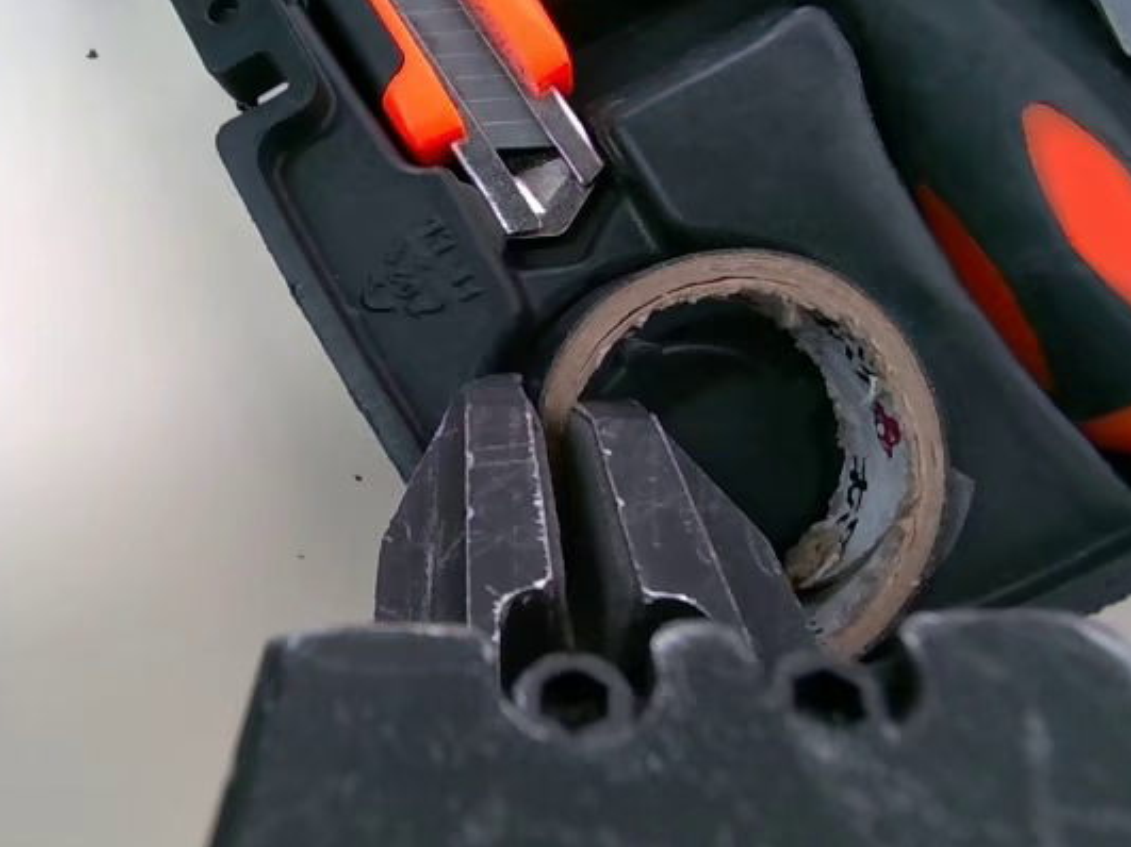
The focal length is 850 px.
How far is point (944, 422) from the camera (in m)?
0.099
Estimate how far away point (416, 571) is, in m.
0.069
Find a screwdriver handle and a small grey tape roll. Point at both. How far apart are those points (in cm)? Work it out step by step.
Screwdriver handle: at (1048, 209), depth ≈ 10.5 cm
Small grey tape roll: at (859, 565), depth ≈ 9.3 cm
Difference in the image plane ≈ 5.1 cm
Depth difference = 10.5 − 9.3 = 1.2 cm
Straight-line distance = √(difference in the image plane² + depth difference²) = √(5.1² + 1.2²) = 5.2 cm
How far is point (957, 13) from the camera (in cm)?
11.1
